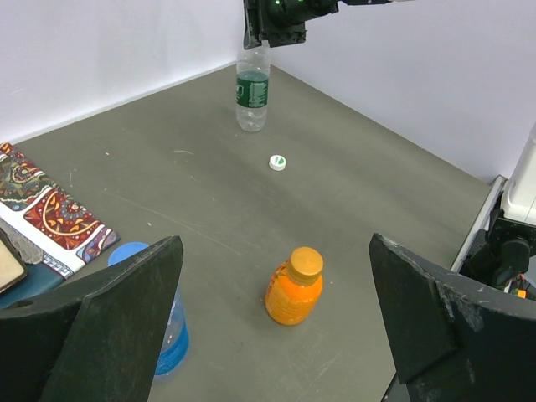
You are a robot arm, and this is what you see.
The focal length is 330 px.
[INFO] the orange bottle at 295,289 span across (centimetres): 5.8
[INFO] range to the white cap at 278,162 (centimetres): 64.4
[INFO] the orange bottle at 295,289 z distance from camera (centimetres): 37.7
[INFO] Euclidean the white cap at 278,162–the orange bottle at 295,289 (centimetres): 32.0
